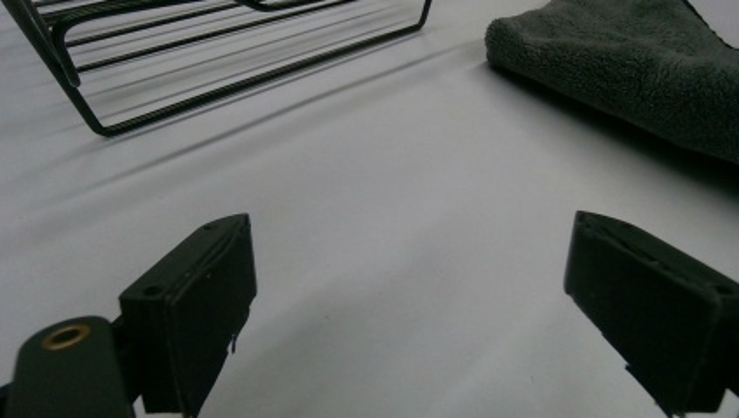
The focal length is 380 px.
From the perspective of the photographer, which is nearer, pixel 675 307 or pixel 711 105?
pixel 675 307

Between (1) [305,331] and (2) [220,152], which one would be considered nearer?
(1) [305,331]

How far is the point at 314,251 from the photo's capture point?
14.7 centimetres

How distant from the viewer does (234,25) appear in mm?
231

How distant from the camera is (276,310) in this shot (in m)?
0.132

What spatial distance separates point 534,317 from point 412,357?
0.164 ft

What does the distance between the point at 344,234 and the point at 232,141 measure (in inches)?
2.79

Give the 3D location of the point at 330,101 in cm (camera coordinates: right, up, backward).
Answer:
(-2.1, 5.7, -20.0)

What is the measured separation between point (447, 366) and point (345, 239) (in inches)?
2.34

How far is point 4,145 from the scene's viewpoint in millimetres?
159

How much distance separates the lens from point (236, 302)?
82mm

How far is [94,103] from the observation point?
18.0cm

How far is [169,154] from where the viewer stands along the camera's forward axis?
6.56 inches

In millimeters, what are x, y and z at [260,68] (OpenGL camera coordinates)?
(-61, 78, -209)

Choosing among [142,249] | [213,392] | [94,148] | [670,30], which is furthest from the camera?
[670,30]

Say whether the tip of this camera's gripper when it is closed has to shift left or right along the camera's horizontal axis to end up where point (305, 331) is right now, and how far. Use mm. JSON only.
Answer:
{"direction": "left", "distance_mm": 31}

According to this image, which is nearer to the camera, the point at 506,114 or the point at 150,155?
the point at 150,155

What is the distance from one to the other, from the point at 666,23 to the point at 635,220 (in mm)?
152

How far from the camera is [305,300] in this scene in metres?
0.135

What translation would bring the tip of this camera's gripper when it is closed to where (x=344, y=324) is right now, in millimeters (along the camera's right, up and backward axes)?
(-19, -33, -18)

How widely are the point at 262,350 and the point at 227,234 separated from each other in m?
0.058

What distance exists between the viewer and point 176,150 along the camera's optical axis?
0.552 feet

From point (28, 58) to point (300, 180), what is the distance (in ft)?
0.525

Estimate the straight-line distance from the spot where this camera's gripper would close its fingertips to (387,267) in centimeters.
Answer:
3.6

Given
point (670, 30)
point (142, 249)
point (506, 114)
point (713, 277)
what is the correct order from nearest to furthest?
point (713, 277) < point (142, 249) < point (506, 114) < point (670, 30)

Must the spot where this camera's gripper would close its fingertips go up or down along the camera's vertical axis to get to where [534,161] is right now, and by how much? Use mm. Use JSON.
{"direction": "up", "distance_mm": 32}

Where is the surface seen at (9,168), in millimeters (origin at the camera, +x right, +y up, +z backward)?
(-147, 17, -153)
